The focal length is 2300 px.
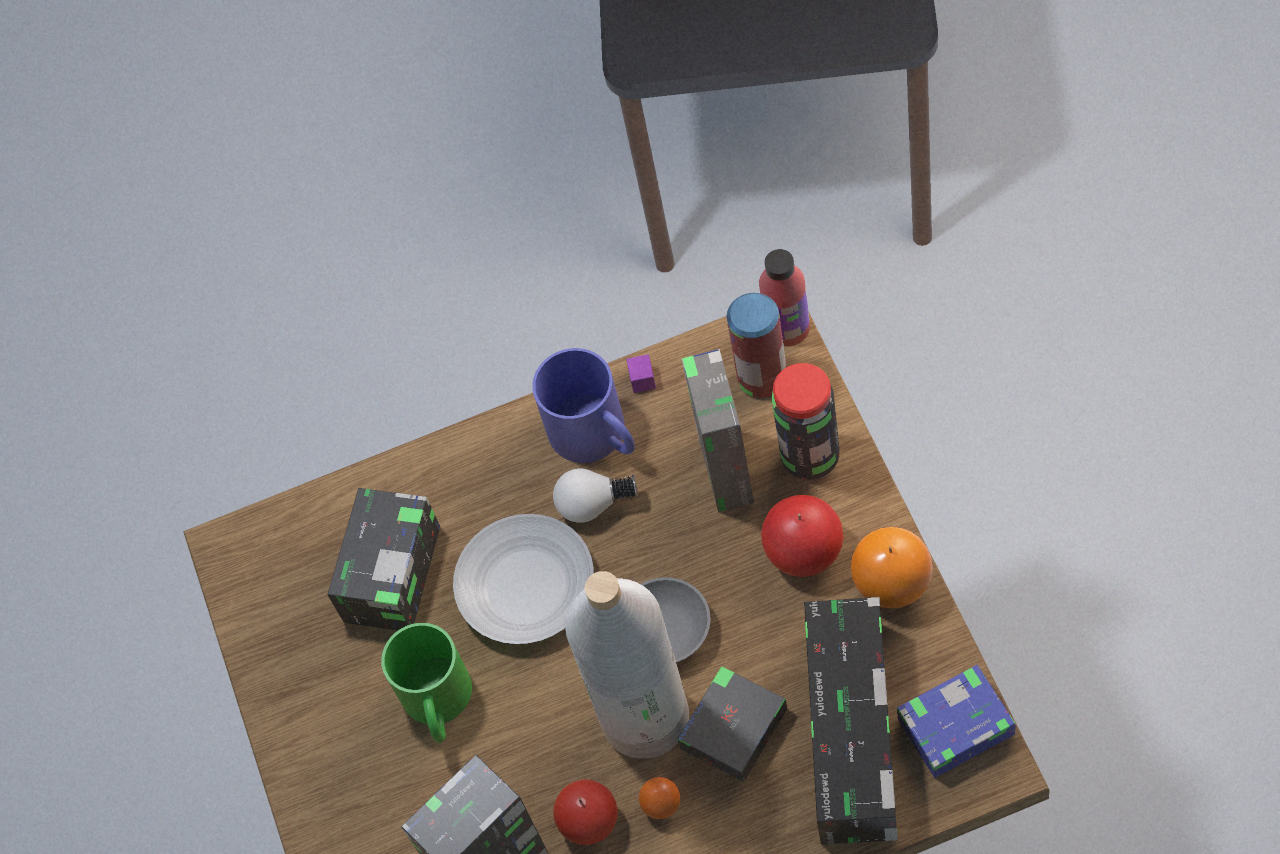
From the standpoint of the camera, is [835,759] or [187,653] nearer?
[835,759]

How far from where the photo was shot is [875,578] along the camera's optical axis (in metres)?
2.245

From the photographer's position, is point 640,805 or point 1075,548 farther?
point 1075,548

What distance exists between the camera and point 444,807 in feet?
6.806

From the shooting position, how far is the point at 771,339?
233.1cm

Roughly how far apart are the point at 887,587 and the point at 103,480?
1.513 meters

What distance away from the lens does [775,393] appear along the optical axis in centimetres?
226.3

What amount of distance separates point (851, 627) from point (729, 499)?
0.211 metres

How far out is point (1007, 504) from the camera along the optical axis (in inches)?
124.39

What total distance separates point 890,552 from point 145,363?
156.5 cm

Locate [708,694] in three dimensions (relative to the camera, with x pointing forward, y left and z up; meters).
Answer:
(2.249, -0.067, -0.261)

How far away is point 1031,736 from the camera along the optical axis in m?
2.998

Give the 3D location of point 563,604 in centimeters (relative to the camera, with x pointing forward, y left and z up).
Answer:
(233.7, 7.8, -18.0)

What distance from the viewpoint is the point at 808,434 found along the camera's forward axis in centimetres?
228.4

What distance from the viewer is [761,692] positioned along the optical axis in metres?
2.243

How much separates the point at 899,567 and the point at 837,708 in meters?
0.156

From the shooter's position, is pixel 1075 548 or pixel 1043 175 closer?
pixel 1075 548
